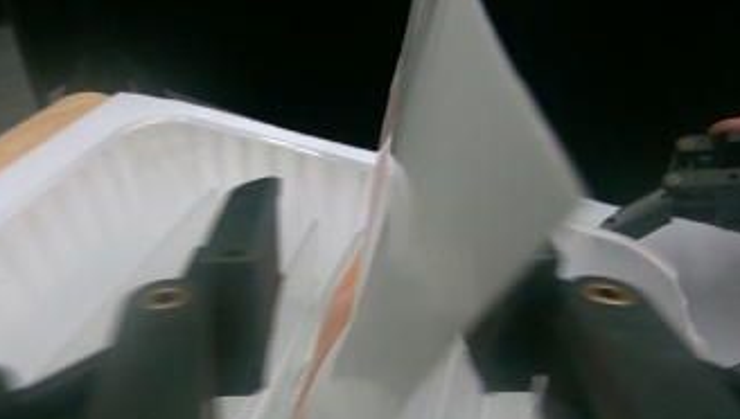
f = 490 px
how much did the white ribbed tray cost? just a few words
can't tell from a photo

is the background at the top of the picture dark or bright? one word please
dark

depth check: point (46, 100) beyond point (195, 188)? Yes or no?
yes

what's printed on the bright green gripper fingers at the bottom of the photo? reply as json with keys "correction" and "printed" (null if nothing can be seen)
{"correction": "the gripper fingers are dark grey or black, not bright green", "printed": null}

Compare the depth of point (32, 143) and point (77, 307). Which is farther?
It would be point (32, 143).

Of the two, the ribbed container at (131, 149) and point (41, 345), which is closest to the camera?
Point (41, 345) sits closer.

